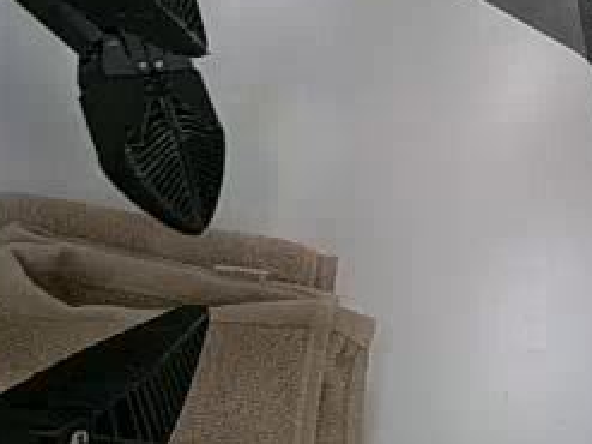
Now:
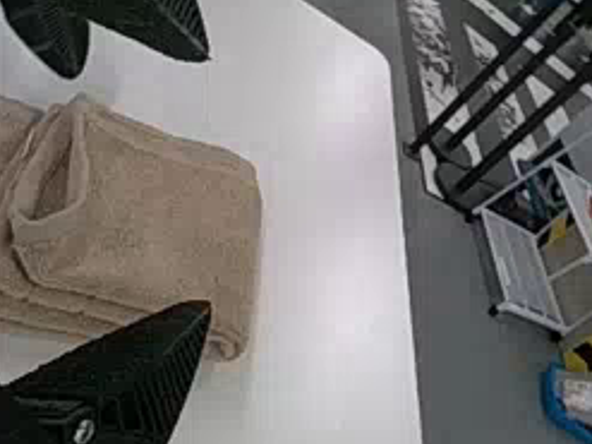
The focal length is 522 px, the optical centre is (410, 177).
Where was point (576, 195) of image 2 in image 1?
out of view
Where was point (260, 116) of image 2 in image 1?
[433, 181]
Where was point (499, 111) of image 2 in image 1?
out of view
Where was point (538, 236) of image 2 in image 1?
out of view
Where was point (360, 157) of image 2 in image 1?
[573, 227]
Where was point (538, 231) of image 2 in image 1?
out of view
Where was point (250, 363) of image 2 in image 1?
out of view
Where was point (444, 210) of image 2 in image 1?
out of view
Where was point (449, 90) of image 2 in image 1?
out of view
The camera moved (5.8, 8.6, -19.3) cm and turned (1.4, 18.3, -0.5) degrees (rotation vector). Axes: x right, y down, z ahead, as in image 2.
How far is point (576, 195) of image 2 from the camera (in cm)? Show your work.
Match in image 1: out of view, so can't triangulate
Estimated depth ≈ 218.6 cm
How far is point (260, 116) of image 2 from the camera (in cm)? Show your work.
Match in image 1: (433, 181)
Lens distortion: small
With the camera's turn undone = (433, 181) rotated by (-1.4, -18.3, 0.5) degrees = (262, 194)
Disparity in y = 194 - 116 = 78 px
Pixels from centre = 194 - 177 = 17 px
Depth = (focal length · move down - pixels from centre · move ahead) / disparity = (522 · 8.6 - 17 · (-19.3)) / 78 = (4489.2 - (-328.1)) / 78 = 4817.3 / 78 = 61.8 cm
